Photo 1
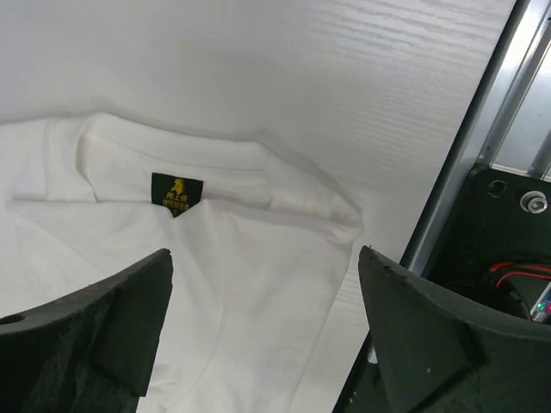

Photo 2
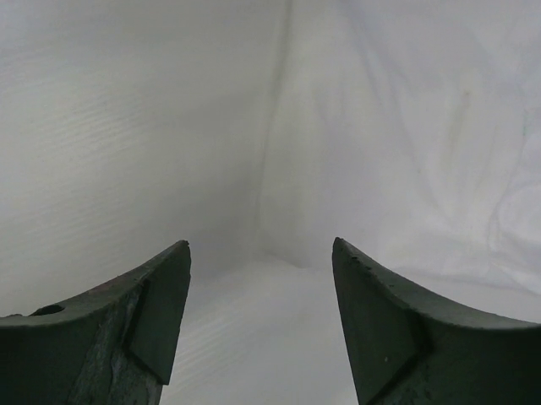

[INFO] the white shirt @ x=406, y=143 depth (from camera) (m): 0.245
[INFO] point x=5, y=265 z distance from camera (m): 0.175
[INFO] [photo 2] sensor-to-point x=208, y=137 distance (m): 0.200
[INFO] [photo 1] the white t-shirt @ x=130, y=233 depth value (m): 0.269
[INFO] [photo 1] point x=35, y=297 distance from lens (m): 0.327
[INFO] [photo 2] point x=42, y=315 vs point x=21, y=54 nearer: point x=42, y=315
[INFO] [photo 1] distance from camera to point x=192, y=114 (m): 0.223
